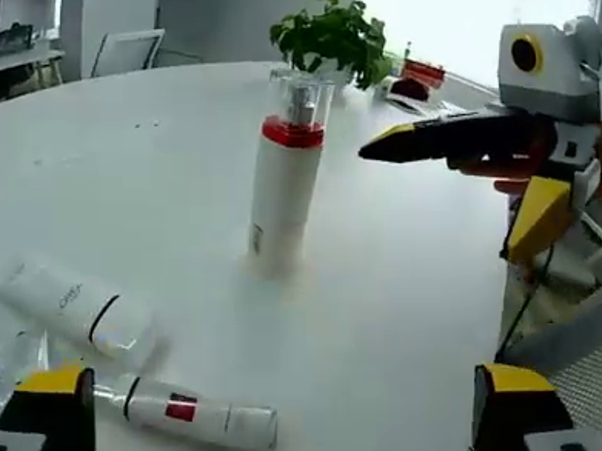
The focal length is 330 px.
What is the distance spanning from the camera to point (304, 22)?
84.6cm

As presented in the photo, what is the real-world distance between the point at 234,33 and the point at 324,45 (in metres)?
2.333

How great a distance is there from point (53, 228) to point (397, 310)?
0.352m

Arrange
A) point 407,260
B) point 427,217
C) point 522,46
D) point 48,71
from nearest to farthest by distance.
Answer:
point 522,46, point 407,260, point 427,217, point 48,71

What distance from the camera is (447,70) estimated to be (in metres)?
2.014

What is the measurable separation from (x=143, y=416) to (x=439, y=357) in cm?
22.3

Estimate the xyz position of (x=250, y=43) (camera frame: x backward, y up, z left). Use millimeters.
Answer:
(-2626, 1663, 448)

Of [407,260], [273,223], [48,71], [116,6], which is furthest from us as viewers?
[48,71]

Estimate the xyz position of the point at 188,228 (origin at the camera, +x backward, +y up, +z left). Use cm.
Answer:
(-31.5, -0.3, 11.3)

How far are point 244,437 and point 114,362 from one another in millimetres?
106

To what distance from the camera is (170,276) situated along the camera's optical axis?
0.259 m

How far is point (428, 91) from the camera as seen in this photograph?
131.8 cm

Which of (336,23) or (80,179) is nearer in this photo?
(80,179)

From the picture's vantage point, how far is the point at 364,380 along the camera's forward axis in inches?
8.37

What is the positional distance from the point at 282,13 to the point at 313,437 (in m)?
2.929

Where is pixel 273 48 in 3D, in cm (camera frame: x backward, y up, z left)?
(-254.7, 154.9, 22.8)

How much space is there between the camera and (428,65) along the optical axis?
1432mm

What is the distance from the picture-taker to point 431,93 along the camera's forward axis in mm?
1316

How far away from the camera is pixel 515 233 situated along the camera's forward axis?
0.348 feet

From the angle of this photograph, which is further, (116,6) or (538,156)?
(116,6)

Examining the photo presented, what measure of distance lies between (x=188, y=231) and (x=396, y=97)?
1202 mm

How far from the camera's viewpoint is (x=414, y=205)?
44.7cm

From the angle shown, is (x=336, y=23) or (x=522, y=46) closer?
(x=522, y=46)
